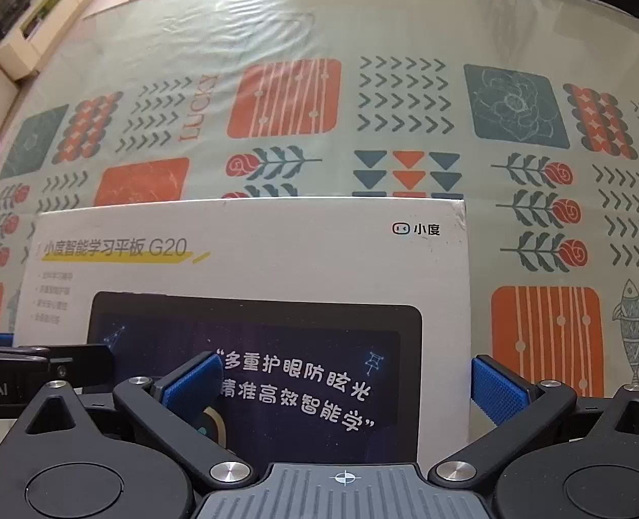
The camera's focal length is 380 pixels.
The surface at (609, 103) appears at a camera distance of 0.308 m.
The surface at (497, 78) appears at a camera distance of 0.325 m.
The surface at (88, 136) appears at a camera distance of 0.354 m.
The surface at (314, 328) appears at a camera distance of 0.134 m.
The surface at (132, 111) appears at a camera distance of 0.357 m.
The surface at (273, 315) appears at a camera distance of 0.138 m.
